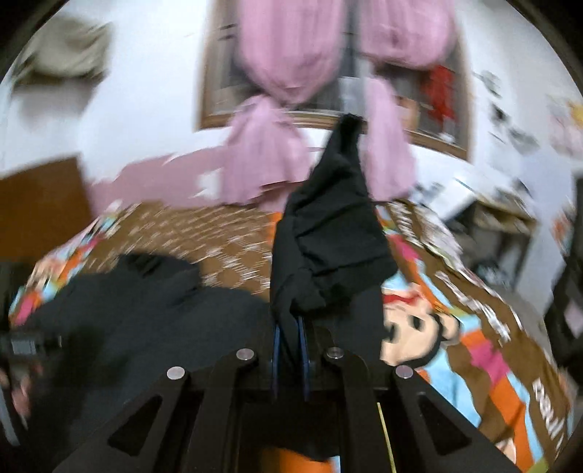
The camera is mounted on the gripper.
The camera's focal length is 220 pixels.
Query: Along the viewing direction, how far away is the spot at pixel [145, 309], in millimetres?
Result: 319 mm
Query: From the camera's viewpoint, is the spot at pixel [111, 165] closer in than the spot at pixel [379, 372]? (Y/N)
Result: N
Query: what depth is the spot at pixel [211, 247] at
(in millimetres)
Result: 597 mm
Query: How far off is the spot at pixel [458, 212] from whoever took this picture, in millimetres?
Result: 845 mm
Query: I want the depth gap: how far behind the spot at pixel [411, 352] is the spot at pixel [389, 104], in millimetres?
Result: 507 mm
